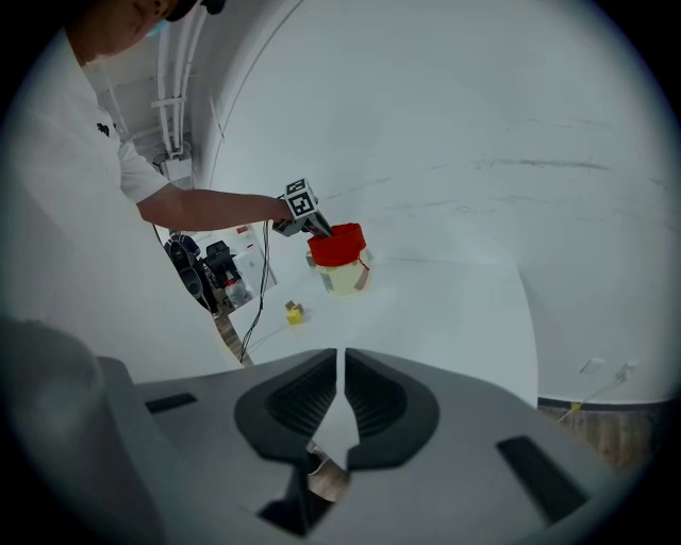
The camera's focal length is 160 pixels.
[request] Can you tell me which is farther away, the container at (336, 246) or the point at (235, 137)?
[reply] the point at (235, 137)
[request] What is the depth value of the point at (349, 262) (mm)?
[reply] approx. 463 millimeters
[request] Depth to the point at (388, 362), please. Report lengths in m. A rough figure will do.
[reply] approx. 0.08 meters
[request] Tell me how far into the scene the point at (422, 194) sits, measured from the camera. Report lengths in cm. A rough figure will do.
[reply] approx. 46 centimeters
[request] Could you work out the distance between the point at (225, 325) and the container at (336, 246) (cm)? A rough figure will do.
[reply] approx. 233 centimeters
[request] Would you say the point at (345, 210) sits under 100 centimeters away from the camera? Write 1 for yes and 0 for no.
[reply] 1
